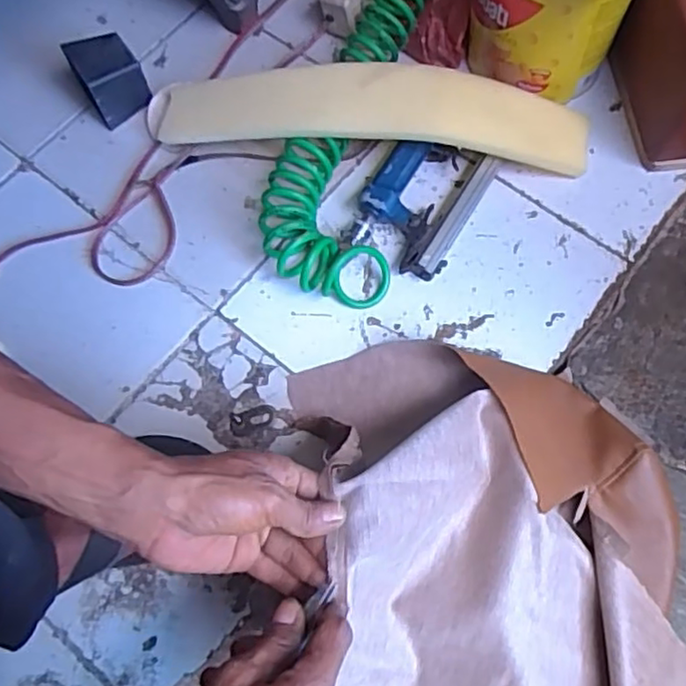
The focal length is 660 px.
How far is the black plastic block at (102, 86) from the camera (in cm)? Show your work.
Edge pixels: (73, 41), (123, 123)
Real span ≈ 10.6 cm
Apparent span = √((123 - 73)² + (123 - 41)²) = 96 px
Depth = focal length × real span / apparent span = 660 × 10.6 / 96 = 72.9 cm
